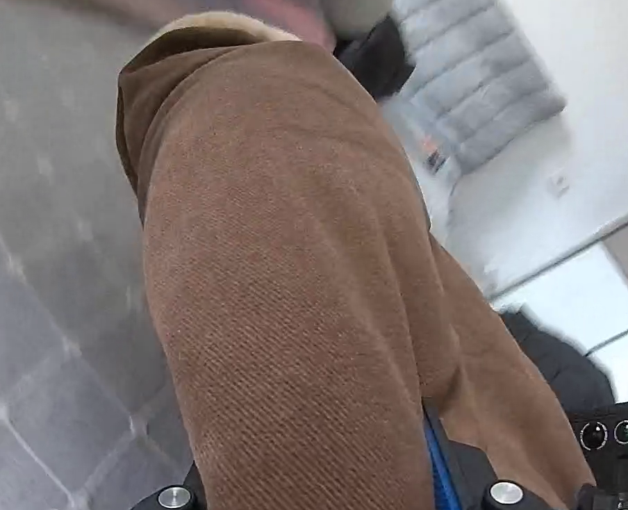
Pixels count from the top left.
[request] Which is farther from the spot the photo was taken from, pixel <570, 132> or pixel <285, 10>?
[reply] Pixel <570, 132>
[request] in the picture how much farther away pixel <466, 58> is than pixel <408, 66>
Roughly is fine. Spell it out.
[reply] Thirty-three centimetres
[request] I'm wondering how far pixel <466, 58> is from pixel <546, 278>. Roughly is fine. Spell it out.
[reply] One hundred sixteen centimetres
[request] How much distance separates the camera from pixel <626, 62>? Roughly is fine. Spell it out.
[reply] One hundred fifty centimetres
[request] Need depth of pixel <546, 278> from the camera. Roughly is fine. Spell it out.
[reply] One hundred ninety-eight centimetres
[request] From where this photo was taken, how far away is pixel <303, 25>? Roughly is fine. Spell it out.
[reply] Seventy-four centimetres
